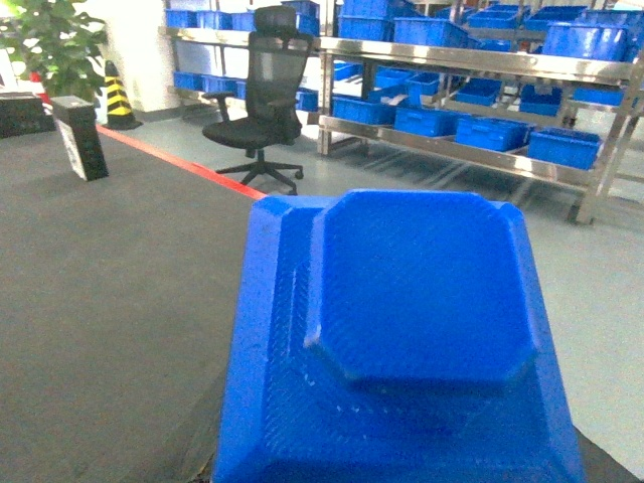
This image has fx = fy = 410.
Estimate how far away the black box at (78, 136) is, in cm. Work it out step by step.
Real span ≈ 15.3 cm
Endpoints: (70, 96), (88, 180)
Span in the image = √((88 − 70)² + (180 − 96)²) = 86 px
Distance from the camera = focal length × real span / span in the image = 410 × 15.3 / 86 = 72.9 cm
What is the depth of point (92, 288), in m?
0.47
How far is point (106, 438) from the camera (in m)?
0.30
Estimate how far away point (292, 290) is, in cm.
6.7
